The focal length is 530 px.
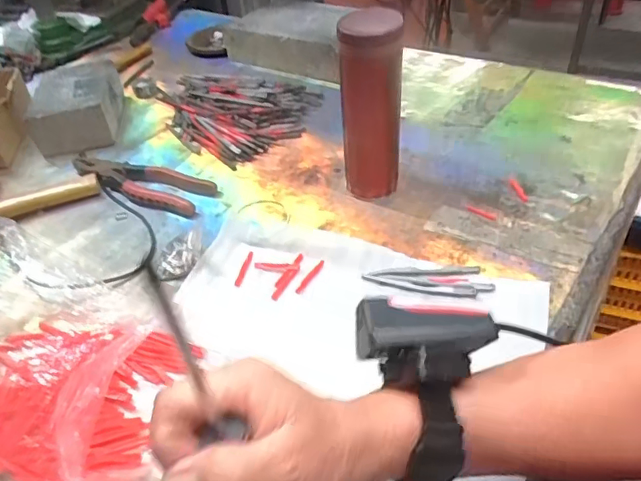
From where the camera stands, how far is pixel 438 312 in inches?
10.96

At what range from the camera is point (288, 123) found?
715 mm

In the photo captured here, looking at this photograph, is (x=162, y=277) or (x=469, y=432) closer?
(x=469, y=432)

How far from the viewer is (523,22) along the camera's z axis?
2.374 metres

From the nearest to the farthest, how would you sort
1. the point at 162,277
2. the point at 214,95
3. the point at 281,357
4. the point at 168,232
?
the point at 281,357
the point at 162,277
the point at 168,232
the point at 214,95

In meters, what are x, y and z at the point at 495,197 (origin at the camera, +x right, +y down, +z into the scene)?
(0.188, -0.046, 0.572)

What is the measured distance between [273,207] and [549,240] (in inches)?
11.25

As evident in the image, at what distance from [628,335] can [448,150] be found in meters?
0.391

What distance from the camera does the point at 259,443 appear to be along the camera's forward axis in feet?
0.704

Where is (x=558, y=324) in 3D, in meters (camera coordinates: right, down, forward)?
(0.194, 0.068, 0.436)

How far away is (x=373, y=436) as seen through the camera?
0.245m

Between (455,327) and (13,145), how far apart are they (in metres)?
0.669

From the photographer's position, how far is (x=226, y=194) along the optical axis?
61.4 cm

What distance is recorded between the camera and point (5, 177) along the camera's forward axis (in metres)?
0.694

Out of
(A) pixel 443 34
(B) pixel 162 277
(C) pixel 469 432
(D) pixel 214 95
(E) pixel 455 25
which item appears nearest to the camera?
(C) pixel 469 432

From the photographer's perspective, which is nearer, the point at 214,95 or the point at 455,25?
the point at 214,95

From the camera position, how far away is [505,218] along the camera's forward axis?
546 millimetres

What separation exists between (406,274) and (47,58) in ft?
2.846

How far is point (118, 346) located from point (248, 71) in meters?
0.620

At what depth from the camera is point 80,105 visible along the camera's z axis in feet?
2.276

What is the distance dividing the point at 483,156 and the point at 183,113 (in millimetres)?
405

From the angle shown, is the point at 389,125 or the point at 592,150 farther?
the point at 592,150

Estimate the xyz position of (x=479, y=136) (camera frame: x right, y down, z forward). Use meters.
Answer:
(0.198, -0.130, 0.663)
